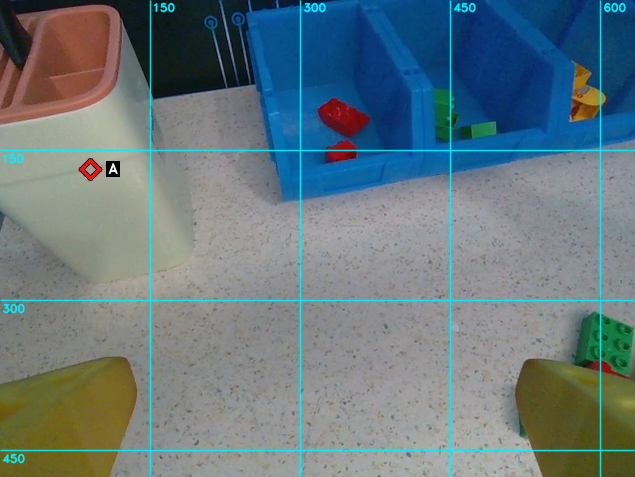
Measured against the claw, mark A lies left.
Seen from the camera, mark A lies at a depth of 27.1 centimeters.
